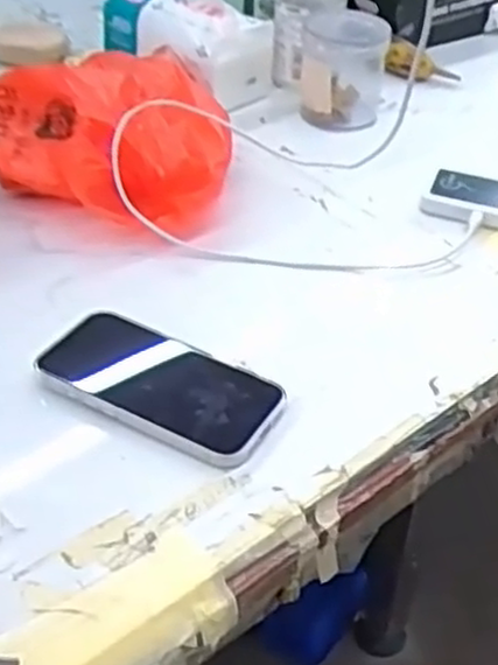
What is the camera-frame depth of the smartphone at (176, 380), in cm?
53.8
